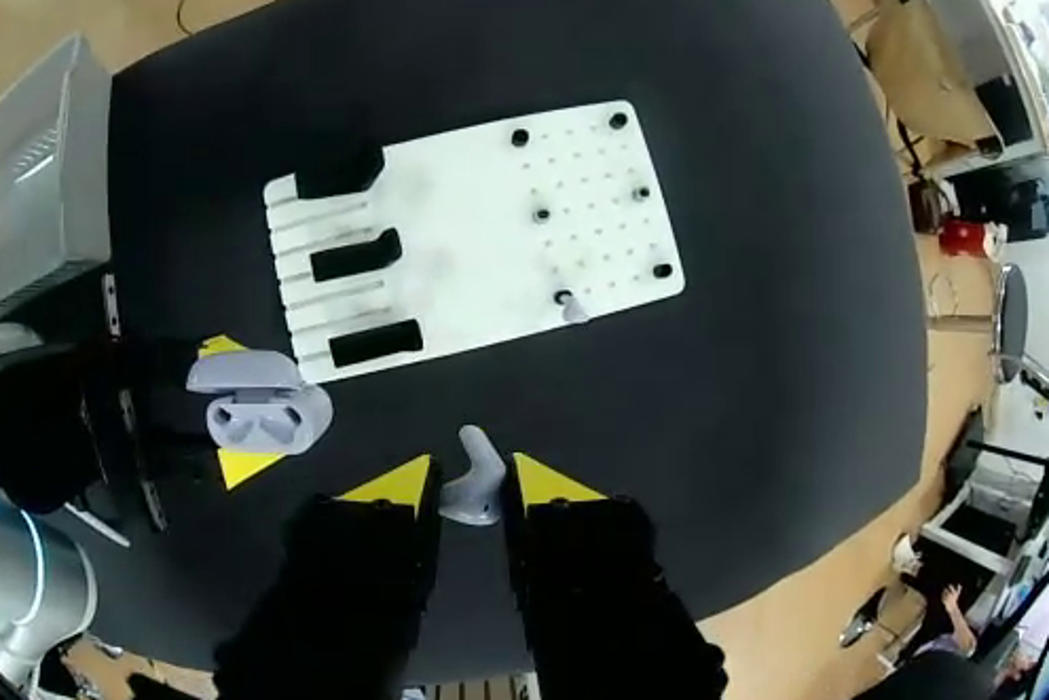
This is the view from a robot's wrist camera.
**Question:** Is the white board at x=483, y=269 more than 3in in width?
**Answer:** yep

